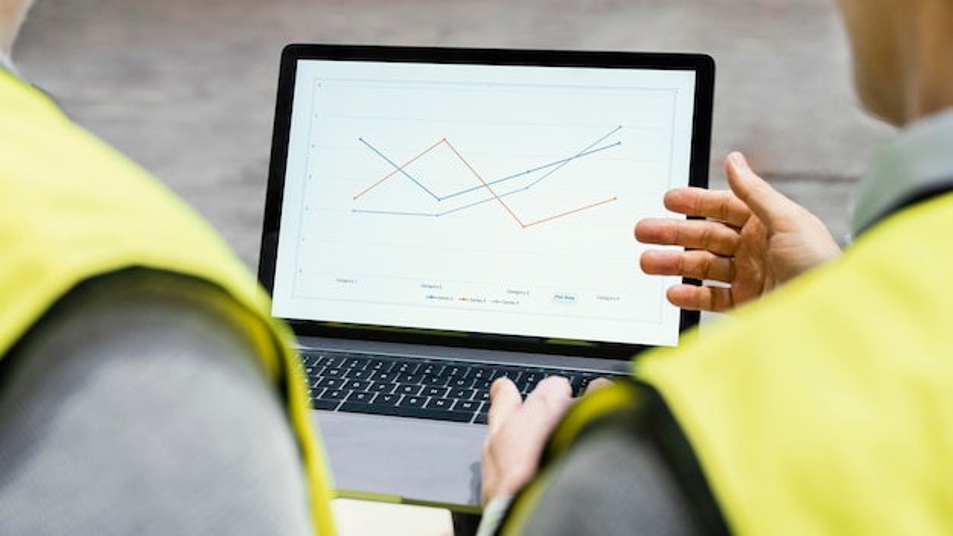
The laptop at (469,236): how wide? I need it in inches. ~12.9 in
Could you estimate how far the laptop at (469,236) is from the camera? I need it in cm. ~113.9 cm
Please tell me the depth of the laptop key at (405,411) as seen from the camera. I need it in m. ~0.998 m
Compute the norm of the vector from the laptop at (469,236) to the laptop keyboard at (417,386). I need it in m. ~0.143 m
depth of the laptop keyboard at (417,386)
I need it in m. ~1.044 m
